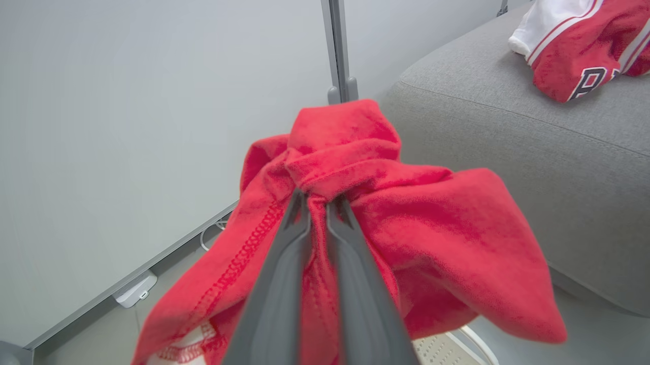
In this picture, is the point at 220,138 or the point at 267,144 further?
the point at 220,138

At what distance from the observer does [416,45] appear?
2.953 feet

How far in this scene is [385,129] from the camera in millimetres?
108

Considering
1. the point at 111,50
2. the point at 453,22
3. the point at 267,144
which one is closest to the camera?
the point at 267,144

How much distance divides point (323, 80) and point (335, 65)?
0.198ft

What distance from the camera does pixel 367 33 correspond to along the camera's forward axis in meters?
0.730

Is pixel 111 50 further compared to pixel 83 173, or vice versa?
pixel 83 173

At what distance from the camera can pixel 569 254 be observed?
13.66 inches

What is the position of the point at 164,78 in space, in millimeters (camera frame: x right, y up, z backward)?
(-300, 183, -456)

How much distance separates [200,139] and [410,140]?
0.452m

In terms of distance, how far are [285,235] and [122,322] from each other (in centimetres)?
75.4

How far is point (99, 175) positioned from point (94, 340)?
0.408 metres

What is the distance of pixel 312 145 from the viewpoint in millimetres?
101

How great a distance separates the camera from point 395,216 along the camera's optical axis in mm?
91

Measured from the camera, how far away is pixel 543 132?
1.061ft

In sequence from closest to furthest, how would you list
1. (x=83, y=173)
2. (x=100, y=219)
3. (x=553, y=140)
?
(x=553, y=140) < (x=83, y=173) < (x=100, y=219)

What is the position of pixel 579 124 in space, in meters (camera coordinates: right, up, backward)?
(0.324, 0.065, -0.301)

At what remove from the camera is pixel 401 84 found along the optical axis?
1.641ft

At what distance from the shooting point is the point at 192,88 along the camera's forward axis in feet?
1.622

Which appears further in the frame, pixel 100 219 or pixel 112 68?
pixel 100 219

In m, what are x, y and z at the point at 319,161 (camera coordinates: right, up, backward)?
(-0.002, 0.005, -0.094)

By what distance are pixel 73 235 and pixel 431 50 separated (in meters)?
1.223

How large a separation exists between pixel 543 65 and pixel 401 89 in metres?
0.223
